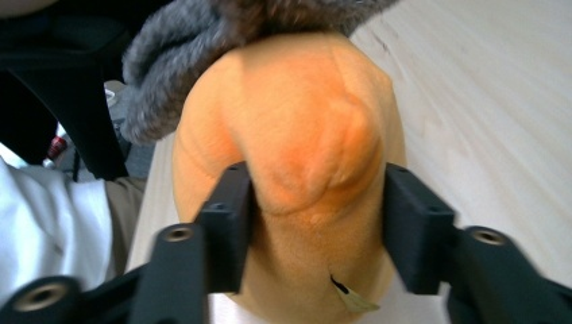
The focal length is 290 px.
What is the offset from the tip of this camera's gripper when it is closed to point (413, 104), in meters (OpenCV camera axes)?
(0.112, -0.061, 0.165)

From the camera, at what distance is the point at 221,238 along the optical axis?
71 millimetres

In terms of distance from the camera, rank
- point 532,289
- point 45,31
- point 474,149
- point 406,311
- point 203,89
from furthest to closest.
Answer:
1. point 45,31
2. point 474,149
3. point 406,311
4. point 203,89
5. point 532,289

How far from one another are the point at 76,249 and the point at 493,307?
1.075 feet

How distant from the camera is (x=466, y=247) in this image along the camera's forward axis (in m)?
0.06

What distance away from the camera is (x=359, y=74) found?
101mm

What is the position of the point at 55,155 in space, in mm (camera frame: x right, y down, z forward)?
(-1006, -27, 1273)

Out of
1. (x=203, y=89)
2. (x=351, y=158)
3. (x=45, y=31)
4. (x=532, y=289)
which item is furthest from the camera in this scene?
(x=45, y=31)

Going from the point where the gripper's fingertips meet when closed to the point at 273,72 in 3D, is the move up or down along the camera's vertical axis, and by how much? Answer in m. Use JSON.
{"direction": "up", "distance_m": 0.038}

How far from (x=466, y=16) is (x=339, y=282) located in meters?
0.44

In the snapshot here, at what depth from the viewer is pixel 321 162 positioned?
75mm

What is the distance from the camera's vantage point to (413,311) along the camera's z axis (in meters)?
0.16

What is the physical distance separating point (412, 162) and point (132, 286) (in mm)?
215

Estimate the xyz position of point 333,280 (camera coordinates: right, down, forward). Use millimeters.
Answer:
(14, 34, 85)

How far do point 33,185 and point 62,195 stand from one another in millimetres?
27

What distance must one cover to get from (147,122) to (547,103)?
0.32 m

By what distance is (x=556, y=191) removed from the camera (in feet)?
0.65

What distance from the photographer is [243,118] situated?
0.321 ft

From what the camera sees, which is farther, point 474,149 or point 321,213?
point 474,149

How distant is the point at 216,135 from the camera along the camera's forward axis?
0.09 meters

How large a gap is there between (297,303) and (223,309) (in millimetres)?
101

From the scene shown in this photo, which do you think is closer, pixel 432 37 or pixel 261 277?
pixel 261 277

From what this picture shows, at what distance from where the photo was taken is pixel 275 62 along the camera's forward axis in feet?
0.35

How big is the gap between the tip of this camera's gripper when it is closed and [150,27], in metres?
0.10

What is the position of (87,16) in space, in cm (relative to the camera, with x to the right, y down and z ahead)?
(-25.3, -18.5, 37.0)

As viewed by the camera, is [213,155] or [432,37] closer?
[213,155]

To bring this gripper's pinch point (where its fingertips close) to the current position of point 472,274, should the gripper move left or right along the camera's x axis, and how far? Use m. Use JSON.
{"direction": "right", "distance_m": 0.028}
